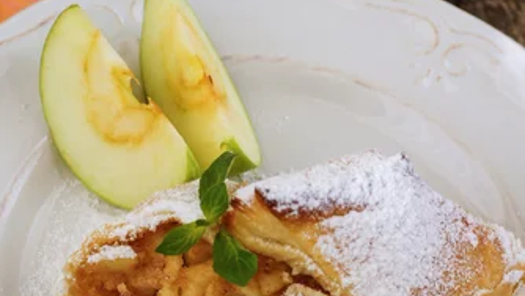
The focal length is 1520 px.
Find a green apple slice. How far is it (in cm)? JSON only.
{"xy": [106, 117], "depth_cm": 52.2}
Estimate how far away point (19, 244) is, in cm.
50.2
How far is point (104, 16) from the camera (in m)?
0.55
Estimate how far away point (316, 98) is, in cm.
55.6
